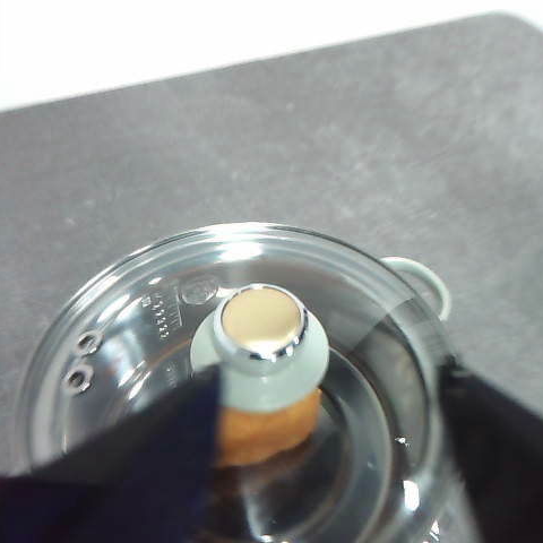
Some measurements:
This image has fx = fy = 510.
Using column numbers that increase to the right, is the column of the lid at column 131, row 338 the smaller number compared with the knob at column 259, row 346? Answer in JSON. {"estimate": "yes"}
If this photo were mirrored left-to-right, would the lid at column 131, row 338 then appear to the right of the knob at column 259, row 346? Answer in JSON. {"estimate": "yes"}
